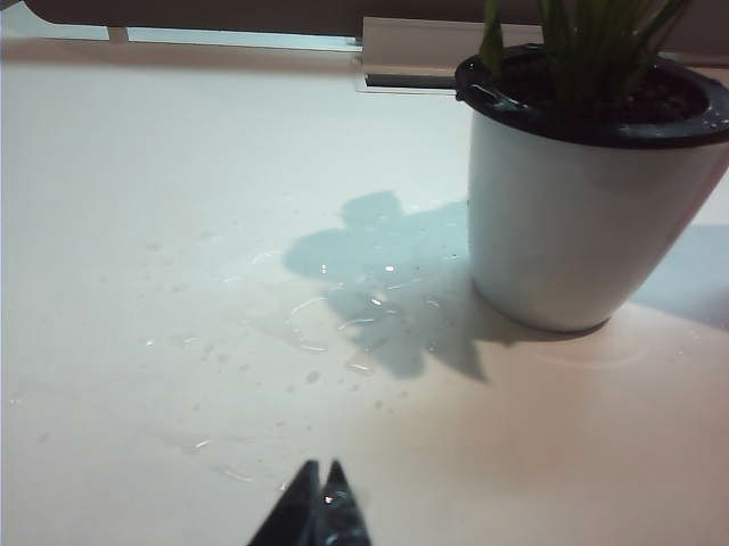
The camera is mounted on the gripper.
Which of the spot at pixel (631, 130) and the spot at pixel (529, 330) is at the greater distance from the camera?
the spot at pixel (529, 330)
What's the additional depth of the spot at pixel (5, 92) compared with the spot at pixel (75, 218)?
~6.5 in
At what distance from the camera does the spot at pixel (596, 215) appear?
~9.0 in
